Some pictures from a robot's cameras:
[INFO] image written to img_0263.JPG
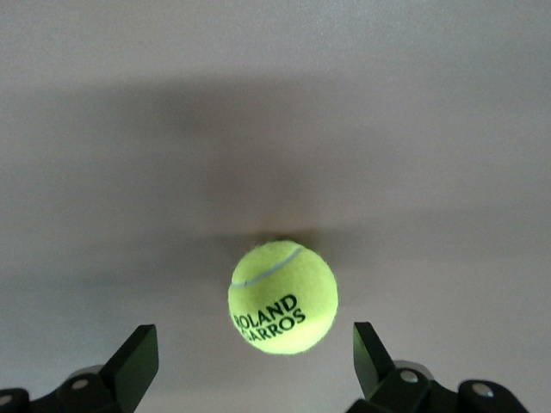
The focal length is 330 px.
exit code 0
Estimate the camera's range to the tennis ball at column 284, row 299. Its depth is about 17.5 cm.
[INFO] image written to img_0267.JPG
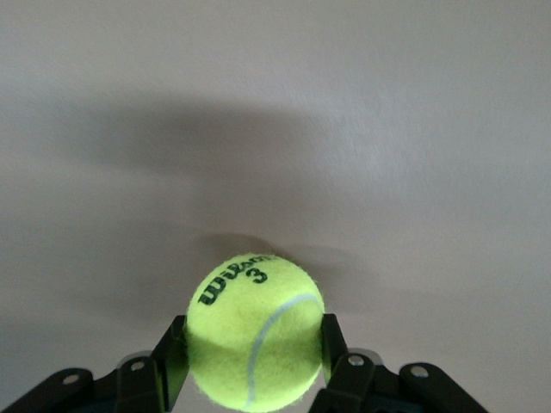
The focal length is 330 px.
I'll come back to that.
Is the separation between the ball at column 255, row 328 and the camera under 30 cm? yes
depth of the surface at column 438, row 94 The camera is 16.2 cm from the surface at column 438, row 94.
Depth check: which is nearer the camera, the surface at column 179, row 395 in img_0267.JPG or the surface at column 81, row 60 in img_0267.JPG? Closer: the surface at column 81, row 60 in img_0267.JPG
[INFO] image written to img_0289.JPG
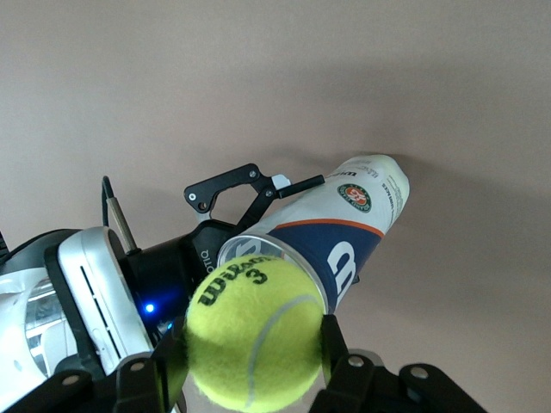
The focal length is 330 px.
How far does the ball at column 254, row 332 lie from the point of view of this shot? I'd estimate 12.5 cm.
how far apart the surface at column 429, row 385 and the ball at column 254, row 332 Straight line: 6.0 cm.
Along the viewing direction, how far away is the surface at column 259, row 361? Maybe 12.3 cm.
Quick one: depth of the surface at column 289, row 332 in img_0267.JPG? 12.7 cm, roughly.
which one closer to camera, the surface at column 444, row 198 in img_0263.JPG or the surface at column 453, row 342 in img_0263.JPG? The surface at column 444, row 198 in img_0263.JPG, by the look of it.
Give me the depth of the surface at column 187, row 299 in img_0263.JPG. Roughly 24.9 cm from the viewpoint.
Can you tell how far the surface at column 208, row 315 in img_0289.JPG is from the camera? Somewhere near 13.1 cm.
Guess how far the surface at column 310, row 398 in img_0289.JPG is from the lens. The depth is 54.6 cm.
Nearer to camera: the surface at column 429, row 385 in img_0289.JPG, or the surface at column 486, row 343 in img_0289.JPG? The surface at column 429, row 385 in img_0289.JPG, by the look of it.
